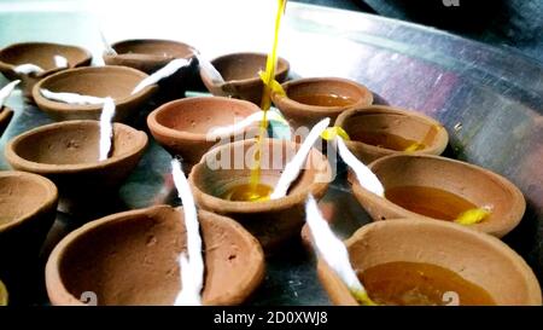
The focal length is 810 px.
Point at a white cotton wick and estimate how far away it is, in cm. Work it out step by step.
Location: (192, 244)
Edge pixels: (176, 160), (193, 305)
Size in the image = sqrt((193 - 176)^2 + (305 - 160)^2) = 146 px
Real size ≈ 4.3 cm
Depth = focal length * real size / size in the image = 810 * 4.3 / 146 = 23.9 cm
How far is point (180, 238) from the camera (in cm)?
25.2
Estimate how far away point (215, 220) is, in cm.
24.6
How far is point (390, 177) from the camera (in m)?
0.29
